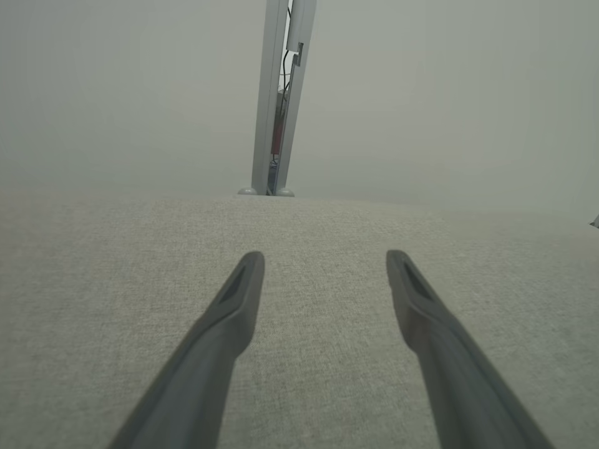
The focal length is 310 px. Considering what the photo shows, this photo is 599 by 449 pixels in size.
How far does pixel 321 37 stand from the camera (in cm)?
50.7

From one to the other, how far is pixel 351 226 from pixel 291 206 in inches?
2.55

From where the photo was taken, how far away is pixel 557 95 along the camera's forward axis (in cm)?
60.7

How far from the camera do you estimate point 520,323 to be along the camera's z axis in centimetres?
19.5

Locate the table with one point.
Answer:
(117, 261)

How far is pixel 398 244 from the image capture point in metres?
0.268

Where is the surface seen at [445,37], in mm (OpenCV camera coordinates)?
(262, -337, 527)

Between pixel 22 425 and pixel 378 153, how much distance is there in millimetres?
630

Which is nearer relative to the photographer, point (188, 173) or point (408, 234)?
point (408, 234)

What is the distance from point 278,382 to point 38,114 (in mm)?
569

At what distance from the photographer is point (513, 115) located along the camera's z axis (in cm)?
62.3

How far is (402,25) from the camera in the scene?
510 millimetres

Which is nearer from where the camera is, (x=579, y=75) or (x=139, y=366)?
(x=139, y=366)

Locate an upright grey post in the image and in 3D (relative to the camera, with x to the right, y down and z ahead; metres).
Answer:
(266, 100), at (-0.054, -0.216, 0.544)

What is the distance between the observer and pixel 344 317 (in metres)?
0.179

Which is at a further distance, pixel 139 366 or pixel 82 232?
pixel 82 232

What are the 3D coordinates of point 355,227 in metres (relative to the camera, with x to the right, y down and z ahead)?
(0.054, 0.003, 0.286)

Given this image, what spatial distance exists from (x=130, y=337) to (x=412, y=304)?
0.458ft

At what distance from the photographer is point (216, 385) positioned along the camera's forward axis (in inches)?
2.67
